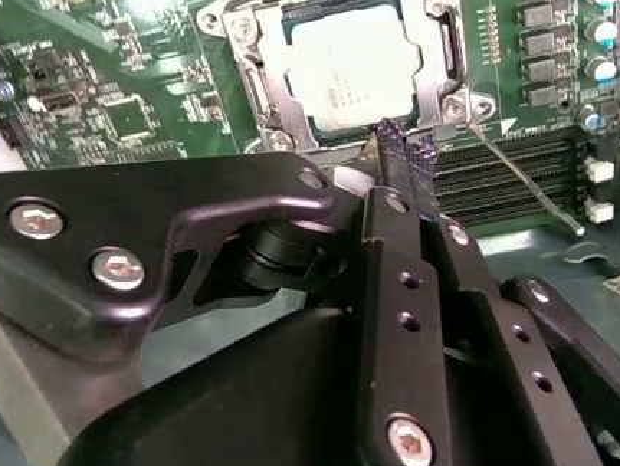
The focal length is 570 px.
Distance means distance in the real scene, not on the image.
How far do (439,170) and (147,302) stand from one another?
0.183m

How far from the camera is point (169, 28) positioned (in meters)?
0.209

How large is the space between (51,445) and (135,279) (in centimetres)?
2.0

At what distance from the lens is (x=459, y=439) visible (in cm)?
7.6

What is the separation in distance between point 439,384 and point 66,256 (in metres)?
0.049

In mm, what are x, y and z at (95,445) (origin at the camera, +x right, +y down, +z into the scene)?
(-21, 21, 58)

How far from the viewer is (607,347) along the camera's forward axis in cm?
10.7

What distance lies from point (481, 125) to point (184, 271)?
16.3 cm

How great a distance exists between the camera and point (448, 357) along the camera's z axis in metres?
0.091

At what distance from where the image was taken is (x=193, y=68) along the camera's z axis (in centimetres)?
21.7

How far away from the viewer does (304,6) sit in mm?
196

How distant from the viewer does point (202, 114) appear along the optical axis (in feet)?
0.747

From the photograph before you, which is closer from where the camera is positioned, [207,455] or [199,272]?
[207,455]

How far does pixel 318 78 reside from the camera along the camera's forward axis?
20.8 centimetres

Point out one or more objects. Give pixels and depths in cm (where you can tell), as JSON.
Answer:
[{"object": "green motherboard", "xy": [62, 33], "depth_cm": 21.2}, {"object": "thin silvery square cpu cover", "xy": [448, 42], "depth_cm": 20.1}, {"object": "small flat square cpu", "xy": [353, 74], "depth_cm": 20.6}, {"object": "thin wire locking lever", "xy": [530, 177]}]

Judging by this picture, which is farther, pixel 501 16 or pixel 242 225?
pixel 501 16

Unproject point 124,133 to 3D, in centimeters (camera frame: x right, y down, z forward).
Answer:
(-7.5, -4.1, 23.4)

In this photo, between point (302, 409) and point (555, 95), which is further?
point (555, 95)
